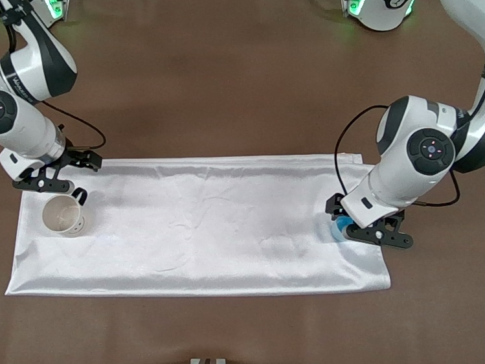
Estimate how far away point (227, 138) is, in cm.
114.6
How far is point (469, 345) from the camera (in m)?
0.961
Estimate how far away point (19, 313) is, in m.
1.004
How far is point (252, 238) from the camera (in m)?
1.049
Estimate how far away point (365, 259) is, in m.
1.012
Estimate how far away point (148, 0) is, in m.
1.297
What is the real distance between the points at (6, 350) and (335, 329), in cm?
75.4
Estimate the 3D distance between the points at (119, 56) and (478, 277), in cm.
109.4
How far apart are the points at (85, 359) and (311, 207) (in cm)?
64.1
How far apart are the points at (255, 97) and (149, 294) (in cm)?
58.9
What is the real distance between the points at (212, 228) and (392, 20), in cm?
78.8
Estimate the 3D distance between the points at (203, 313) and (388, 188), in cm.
52.9
